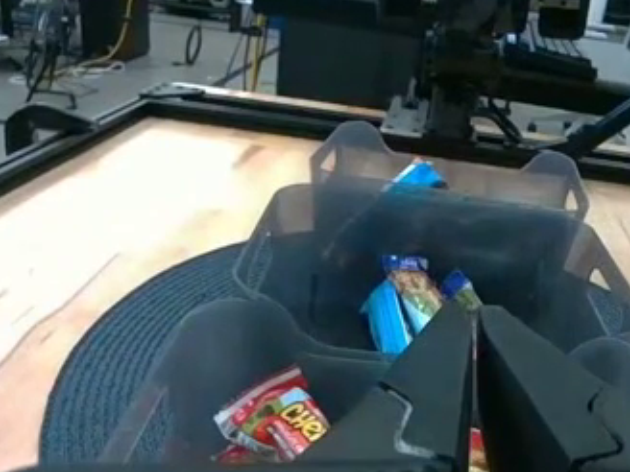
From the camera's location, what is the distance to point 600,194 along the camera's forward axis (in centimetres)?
64.1

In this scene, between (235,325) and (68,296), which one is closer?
(235,325)

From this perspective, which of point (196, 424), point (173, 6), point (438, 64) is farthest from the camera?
point (173, 6)

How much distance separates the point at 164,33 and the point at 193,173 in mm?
3380

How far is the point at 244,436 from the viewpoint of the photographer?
247 mm

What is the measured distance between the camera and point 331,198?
1.306ft

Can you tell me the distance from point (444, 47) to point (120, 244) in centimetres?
41.0

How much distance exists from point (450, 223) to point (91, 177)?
1.126 feet

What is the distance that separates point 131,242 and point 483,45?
43.7 cm

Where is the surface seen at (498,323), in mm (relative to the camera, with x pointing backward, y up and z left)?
(-94, -14, -29)

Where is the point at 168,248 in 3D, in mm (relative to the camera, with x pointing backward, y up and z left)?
(-494, -9, 108)

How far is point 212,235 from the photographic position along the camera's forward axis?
514 mm

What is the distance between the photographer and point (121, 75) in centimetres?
303.9

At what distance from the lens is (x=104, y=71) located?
3.072 meters

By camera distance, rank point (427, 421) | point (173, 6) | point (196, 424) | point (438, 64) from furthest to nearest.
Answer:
point (173, 6) → point (438, 64) → point (196, 424) → point (427, 421)

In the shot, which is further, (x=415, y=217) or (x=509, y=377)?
(x=415, y=217)

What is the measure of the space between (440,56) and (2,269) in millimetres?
478

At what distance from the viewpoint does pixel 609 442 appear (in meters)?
0.058

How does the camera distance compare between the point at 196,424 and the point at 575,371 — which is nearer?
the point at 575,371

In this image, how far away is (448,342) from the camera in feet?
0.286

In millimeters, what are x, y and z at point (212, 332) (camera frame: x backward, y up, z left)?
(-263, -39, 40)

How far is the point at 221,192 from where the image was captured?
57.4 cm

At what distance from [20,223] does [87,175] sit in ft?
0.303
